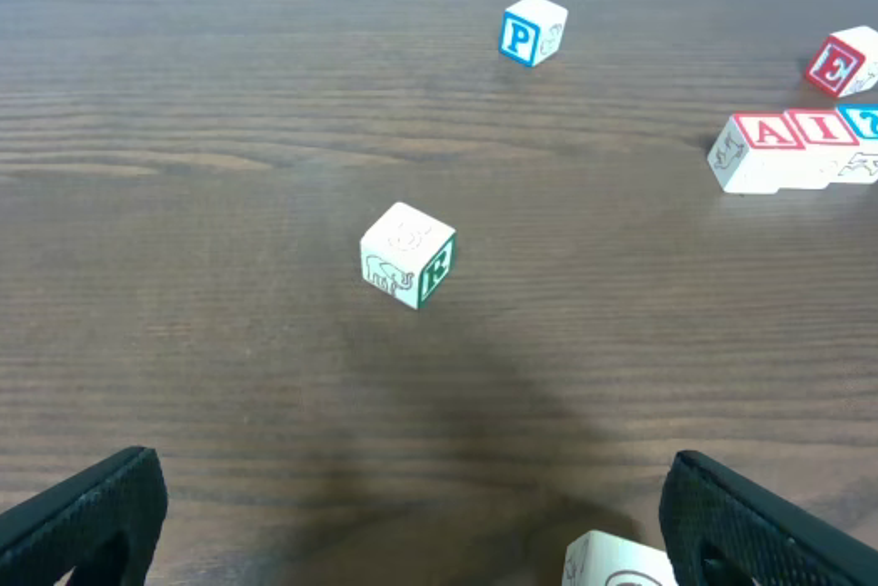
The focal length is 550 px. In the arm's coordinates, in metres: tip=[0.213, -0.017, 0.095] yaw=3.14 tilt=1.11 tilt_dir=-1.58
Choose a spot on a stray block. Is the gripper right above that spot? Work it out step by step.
Stray block: pixel (852, 61)
Spot straight below the gripper: (396, 580)
Gap right in the picture ≈ 0.277 m
Gap up in the picture ≈ 0.285 m
Picture right, in the arm's axes = (cos(yaw), sin(yaw)) = (cos(3.14), sin(3.14)) = (-1.000, 0.002)
Picture up, in the arm's axes = (-sin(yaw), cos(yaw)) = (-0.002, -1.000)
Move = gap right * picture right + gap up * picture up = 0.277 * (-1.000, 0.002) + 0.285 * (-0.002, -1.000) = (-0.278, -0.284) m
New position = tip + move = (0.213, -0.017) + (-0.278, -0.284) = (-0.065, -0.301) m
Length of the move = sqrt((-0.278)^2 + (-0.284)^2) = 0.397 m
Lined up (within 0.02 m)? 0.397 >= 0.02, so no
